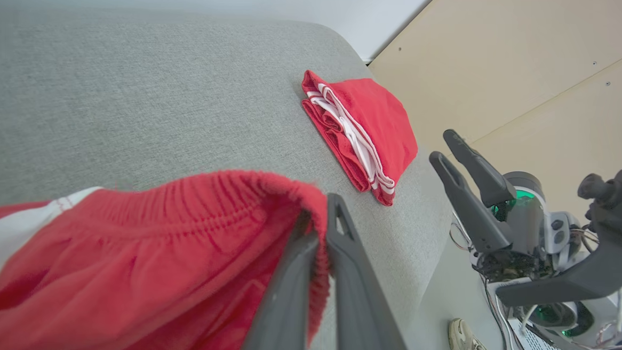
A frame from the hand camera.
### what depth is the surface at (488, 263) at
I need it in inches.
6.9 in

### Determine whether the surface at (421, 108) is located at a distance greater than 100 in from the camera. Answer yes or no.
no

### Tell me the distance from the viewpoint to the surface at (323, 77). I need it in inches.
15.9 in

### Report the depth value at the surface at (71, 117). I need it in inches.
7.1 in

